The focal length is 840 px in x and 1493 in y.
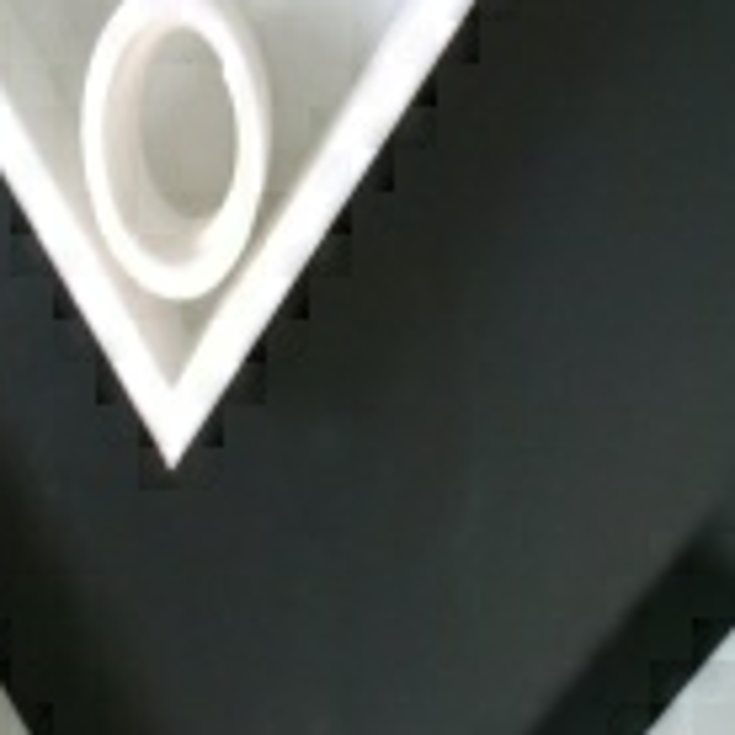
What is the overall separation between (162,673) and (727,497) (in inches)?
5.30

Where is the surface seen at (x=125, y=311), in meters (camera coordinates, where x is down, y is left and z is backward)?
(-0.006, 0.044, -0.154)

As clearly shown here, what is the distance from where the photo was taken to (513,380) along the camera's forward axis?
191 mm

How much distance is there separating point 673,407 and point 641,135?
0.04m

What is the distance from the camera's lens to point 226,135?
0.18 metres

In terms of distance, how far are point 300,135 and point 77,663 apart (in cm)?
8.8

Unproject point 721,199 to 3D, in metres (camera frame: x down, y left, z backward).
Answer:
(-0.021, -0.078, -0.187)

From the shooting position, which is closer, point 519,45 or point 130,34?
point 130,34

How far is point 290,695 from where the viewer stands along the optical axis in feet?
0.66

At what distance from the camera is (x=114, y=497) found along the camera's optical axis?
7.50 inches

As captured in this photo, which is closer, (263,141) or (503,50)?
(263,141)

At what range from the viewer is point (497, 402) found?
19.2cm

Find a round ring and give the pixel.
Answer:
[178, 119]

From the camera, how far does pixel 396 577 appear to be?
0.20m

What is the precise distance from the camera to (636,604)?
0.20 m

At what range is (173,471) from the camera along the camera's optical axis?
190mm

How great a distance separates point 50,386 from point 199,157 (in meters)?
0.04
